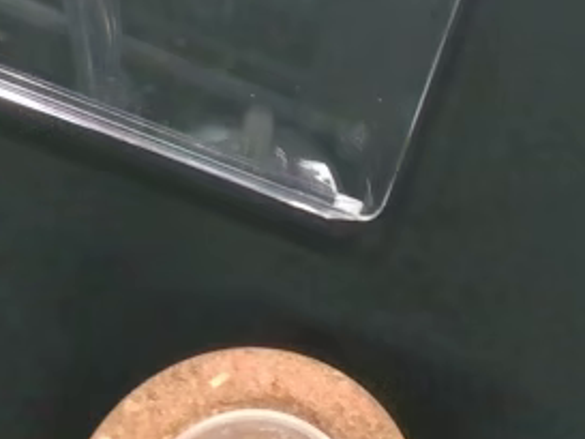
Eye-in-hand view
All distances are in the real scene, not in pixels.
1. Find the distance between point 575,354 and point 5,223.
14.5 cm
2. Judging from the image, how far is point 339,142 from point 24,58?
8.2 cm
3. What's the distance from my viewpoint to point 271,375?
29.6 cm
